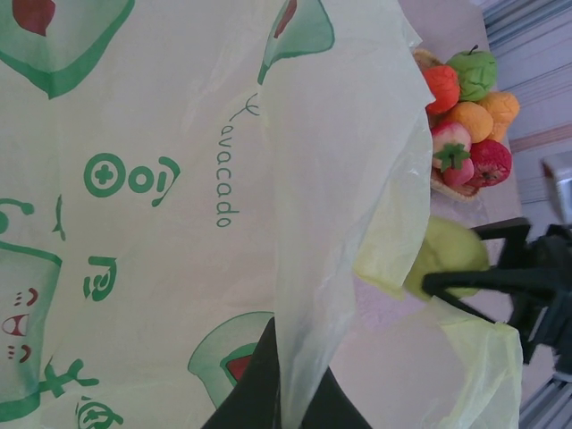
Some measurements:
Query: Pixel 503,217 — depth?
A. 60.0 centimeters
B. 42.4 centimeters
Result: A
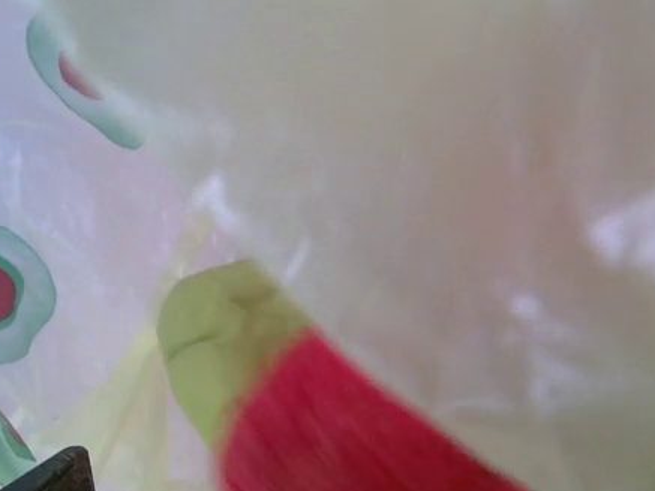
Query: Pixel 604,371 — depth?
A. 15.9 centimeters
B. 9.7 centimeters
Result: A
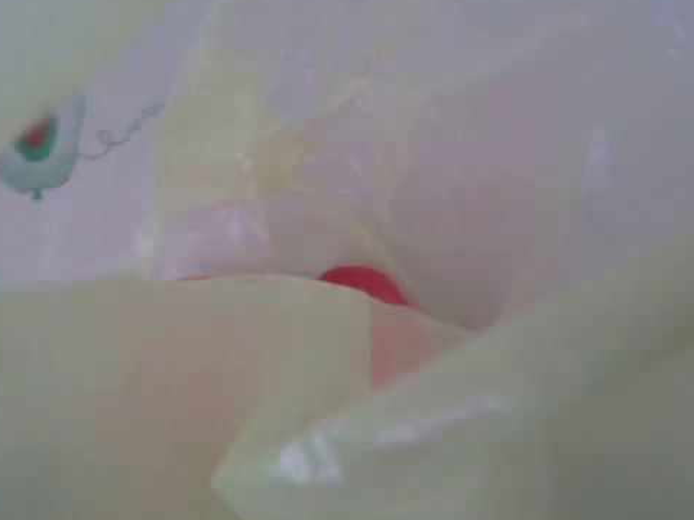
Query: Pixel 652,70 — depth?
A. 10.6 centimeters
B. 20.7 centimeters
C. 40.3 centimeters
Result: B
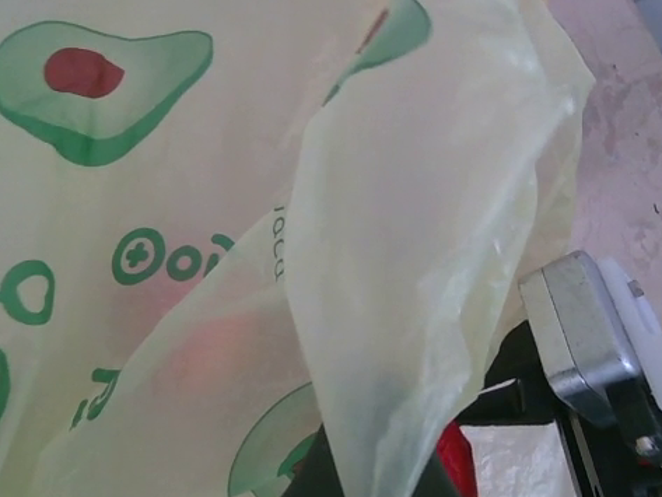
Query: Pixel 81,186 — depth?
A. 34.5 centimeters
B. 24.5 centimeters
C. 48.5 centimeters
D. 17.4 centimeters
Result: B
